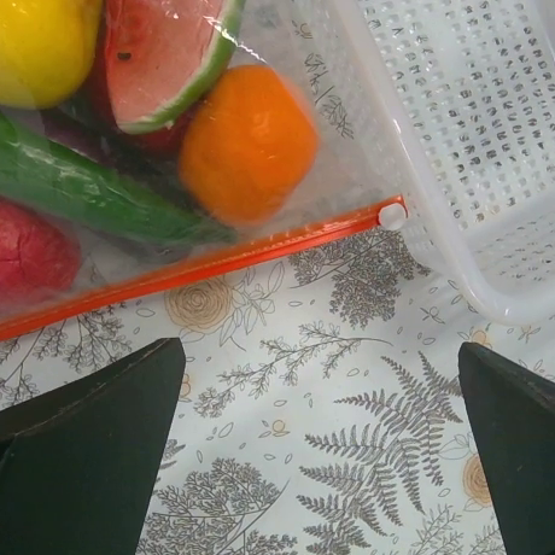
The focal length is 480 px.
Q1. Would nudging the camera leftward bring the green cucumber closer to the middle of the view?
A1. Yes

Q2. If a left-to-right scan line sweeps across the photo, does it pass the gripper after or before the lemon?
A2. After

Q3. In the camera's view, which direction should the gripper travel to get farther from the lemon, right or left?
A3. Right

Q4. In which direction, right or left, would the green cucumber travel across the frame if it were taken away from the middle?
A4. Left

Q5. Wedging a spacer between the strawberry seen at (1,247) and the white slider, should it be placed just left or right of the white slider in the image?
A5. Left

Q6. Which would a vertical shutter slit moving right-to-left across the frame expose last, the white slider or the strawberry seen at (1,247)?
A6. The strawberry

